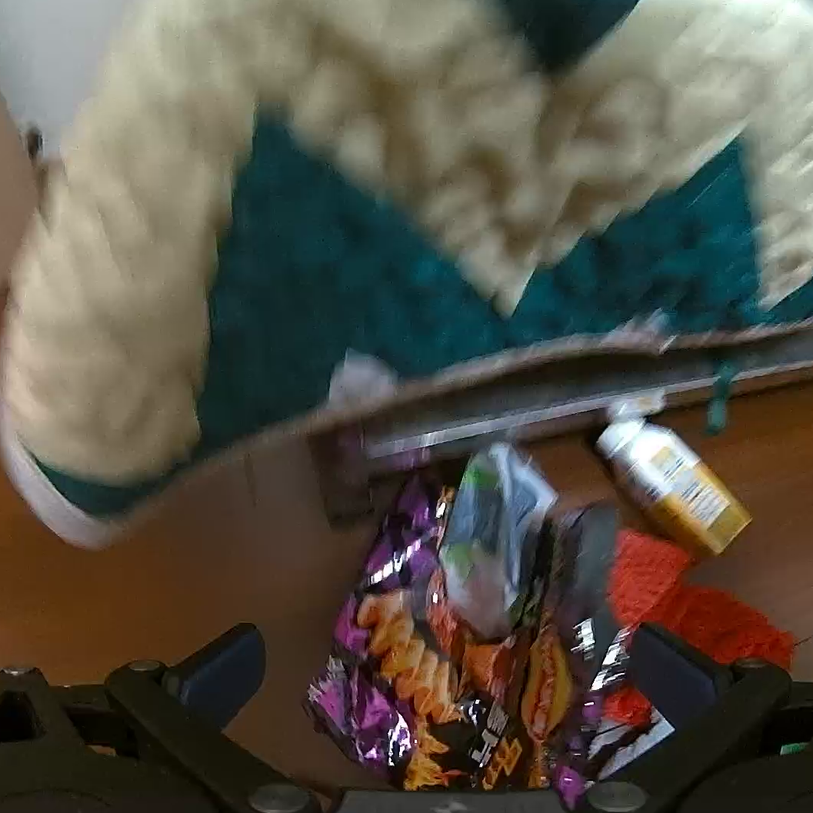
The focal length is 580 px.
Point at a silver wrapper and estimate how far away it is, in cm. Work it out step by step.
Pixel: (494, 541)
Edge pixels: (463, 619), (521, 455)
Size in the image = sqrt((521 - 463)^2 + (619 - 455)^2) = 174 px
True size: about 10.6 cm
Distance = focal length * true size / size in the image = 580 * 10.6 / 174 = 35.3 cm
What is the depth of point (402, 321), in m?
0.20
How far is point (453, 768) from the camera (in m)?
0.31
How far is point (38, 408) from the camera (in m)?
0.12
